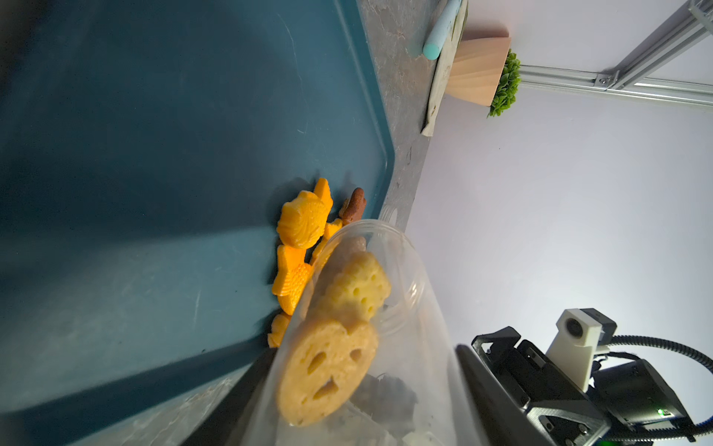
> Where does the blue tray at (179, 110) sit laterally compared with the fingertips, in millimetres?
64 millimetres to the left, more or less.
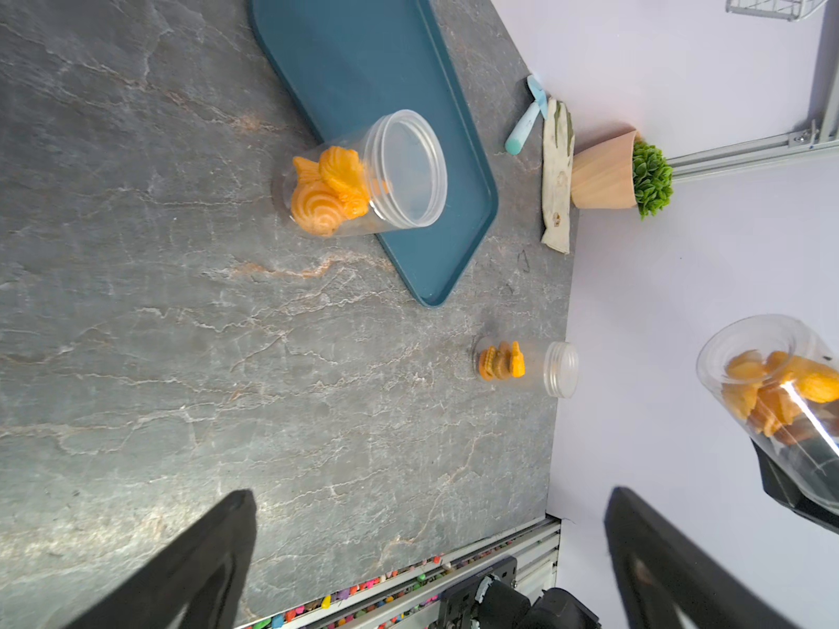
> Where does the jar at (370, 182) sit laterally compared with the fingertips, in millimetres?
29 millimetres to the left, more or less.
